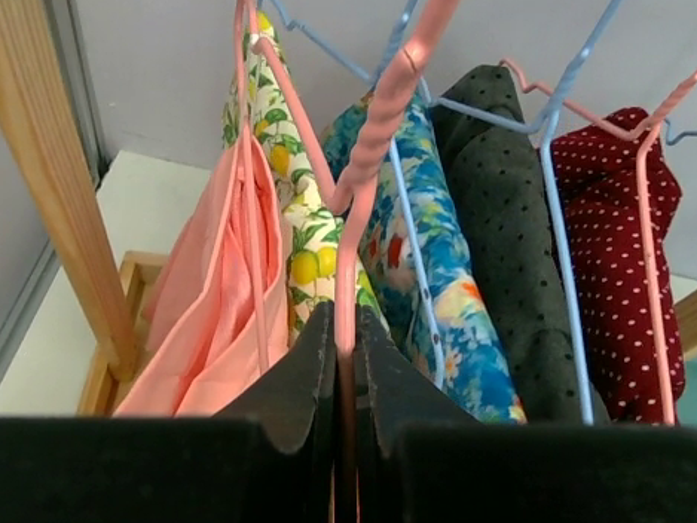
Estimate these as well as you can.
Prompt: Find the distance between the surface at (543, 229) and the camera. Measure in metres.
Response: Estimated at 0.378 metres.

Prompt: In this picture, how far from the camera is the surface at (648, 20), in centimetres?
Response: It's roughly 54.5 centimetres from the lens.

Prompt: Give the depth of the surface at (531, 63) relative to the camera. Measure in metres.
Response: The depth is 0.602 metres.

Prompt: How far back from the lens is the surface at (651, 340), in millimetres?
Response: Estimated at 385 millimetres.

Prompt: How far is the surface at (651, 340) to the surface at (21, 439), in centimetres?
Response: My estimate is 41.7 centimetres.

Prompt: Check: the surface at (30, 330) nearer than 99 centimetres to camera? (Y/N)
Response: Y

